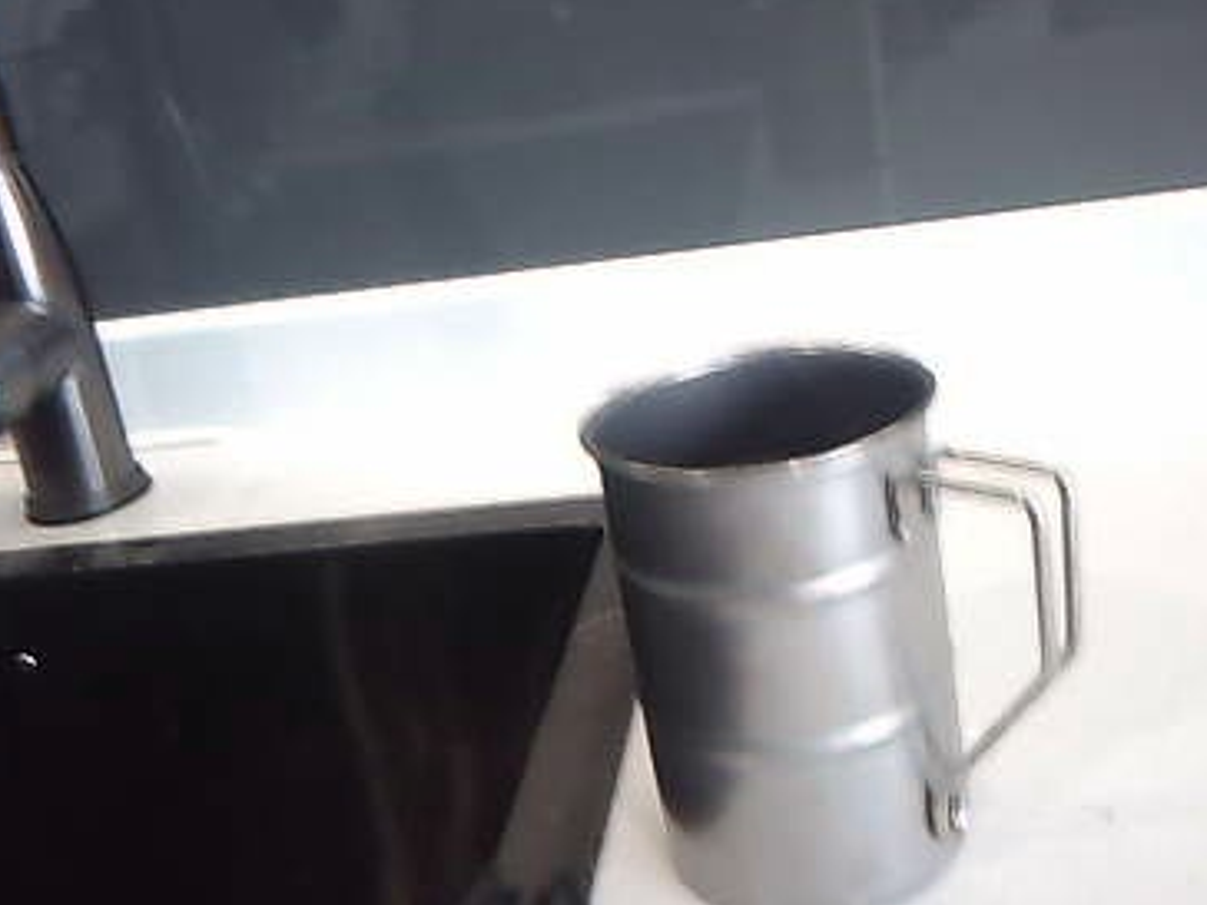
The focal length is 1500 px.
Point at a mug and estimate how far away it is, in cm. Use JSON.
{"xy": [777, 479], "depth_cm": 27.9}
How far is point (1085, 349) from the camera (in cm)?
60.4
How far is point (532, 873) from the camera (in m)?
0.342
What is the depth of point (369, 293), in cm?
64.4
